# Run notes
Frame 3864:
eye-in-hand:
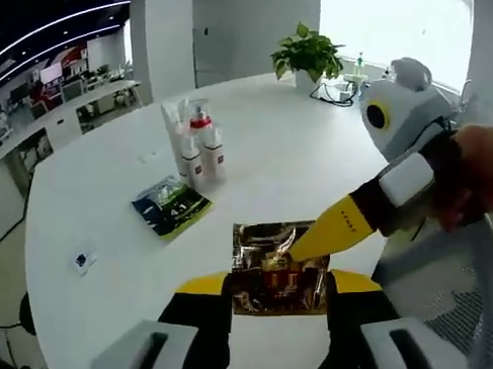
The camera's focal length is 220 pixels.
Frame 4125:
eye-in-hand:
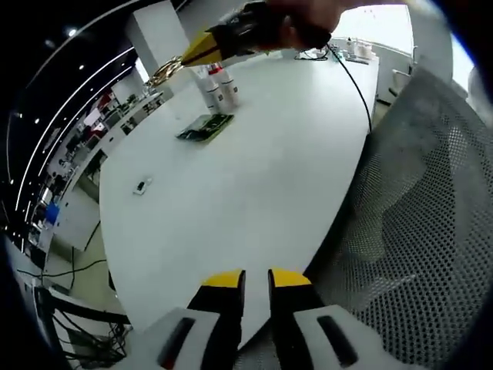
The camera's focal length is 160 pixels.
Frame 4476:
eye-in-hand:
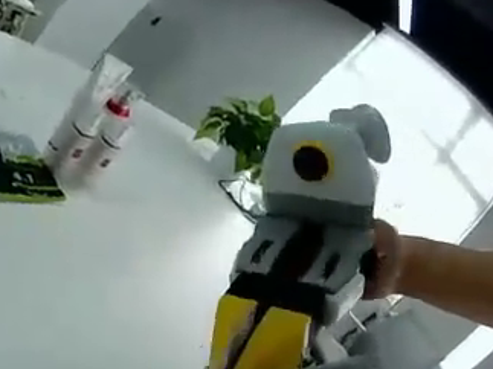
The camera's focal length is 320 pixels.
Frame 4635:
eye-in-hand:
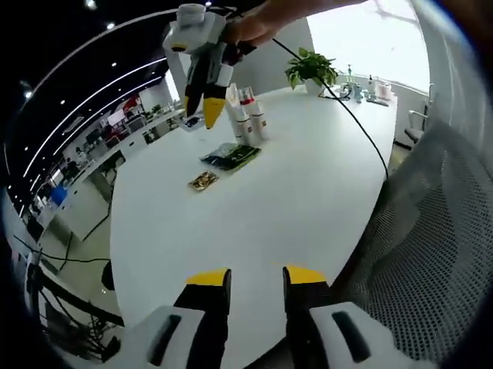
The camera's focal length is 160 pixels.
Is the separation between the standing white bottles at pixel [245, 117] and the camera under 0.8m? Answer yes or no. yes
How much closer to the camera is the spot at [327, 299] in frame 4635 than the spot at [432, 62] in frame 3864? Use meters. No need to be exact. 1.19m
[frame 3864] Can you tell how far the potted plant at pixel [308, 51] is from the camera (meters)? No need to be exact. 0.86m
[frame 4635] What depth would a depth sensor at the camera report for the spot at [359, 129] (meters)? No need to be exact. 0.43m
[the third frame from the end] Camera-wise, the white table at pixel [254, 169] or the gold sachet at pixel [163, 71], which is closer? the gold sachet
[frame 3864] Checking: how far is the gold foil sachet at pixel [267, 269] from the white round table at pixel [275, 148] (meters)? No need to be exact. 0.46m
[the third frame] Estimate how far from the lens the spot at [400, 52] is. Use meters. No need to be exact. 2.54m
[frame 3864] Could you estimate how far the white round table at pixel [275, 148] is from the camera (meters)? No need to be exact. 0.56m
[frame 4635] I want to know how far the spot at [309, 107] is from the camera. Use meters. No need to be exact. 0.67m
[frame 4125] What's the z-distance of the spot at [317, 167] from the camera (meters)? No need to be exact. 0.22m
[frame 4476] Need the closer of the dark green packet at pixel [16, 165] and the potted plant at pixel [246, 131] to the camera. the dark green packet
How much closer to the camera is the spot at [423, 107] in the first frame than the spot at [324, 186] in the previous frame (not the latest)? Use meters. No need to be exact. 0.09m
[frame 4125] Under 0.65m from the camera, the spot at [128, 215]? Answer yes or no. yes
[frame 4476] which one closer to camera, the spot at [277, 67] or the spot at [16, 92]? the spot at [16, 92]
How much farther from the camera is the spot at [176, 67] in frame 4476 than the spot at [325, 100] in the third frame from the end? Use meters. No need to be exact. 2.81m
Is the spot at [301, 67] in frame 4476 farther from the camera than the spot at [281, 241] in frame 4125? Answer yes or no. yes
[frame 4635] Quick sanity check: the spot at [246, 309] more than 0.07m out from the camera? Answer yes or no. yes
